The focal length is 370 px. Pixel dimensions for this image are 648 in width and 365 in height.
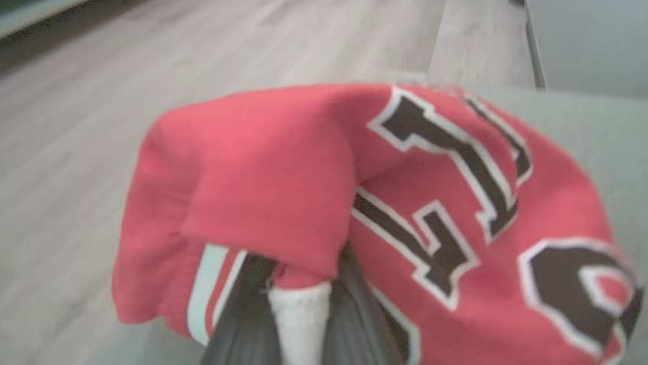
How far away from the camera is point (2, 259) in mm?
673

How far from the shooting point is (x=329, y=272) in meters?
0.068

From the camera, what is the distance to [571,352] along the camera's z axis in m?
0.086

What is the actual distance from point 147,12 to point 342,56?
3.819 feet

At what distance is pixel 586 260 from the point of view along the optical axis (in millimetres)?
111

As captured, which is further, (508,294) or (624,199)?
(624,199)

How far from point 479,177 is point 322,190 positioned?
0.150ft

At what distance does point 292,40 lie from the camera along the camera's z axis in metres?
1.378

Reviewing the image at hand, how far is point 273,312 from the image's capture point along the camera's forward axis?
6.9 centimetres

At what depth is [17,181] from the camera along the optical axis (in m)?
0.846

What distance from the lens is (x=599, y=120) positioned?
0.904 feet

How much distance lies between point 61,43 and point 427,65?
1.546 metres

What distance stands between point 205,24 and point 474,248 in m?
1.724

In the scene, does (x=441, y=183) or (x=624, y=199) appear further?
(x=624, y=199)

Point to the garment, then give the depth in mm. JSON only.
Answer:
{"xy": [444, 192], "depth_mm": 98}

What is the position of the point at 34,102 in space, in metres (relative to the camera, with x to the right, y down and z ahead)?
(-0.964, -0.268, 1.153)

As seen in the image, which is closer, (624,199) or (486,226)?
(486,226)

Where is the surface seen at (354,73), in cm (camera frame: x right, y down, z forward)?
(9.2, -33.5, 115.1)
